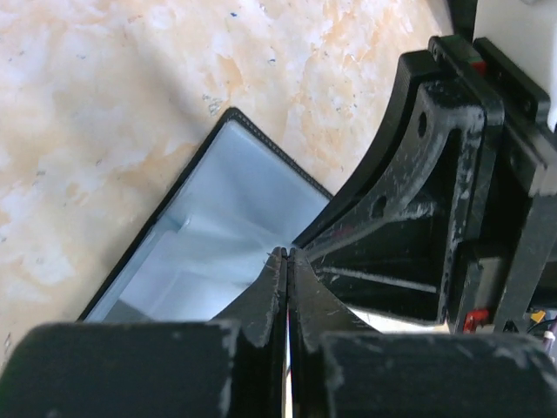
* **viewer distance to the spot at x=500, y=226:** 12.1 centimetres
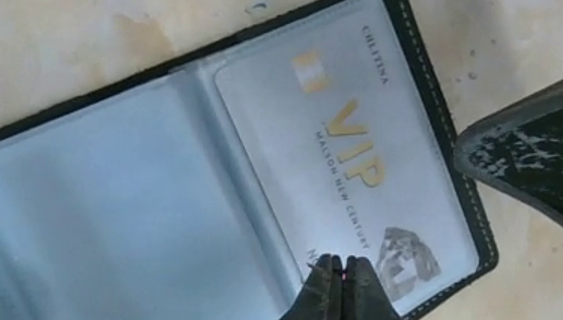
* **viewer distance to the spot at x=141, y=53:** 17.9 centimetres
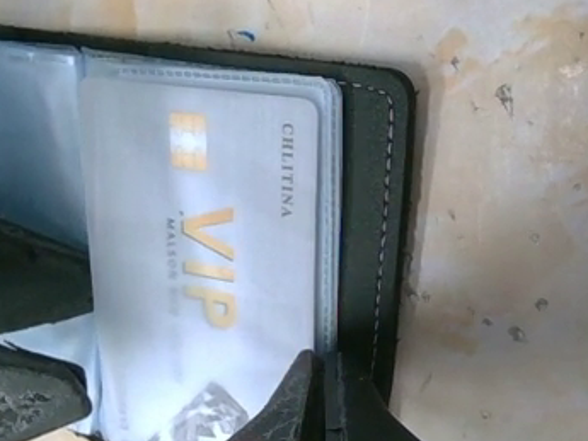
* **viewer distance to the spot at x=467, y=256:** 13.3 centimetres
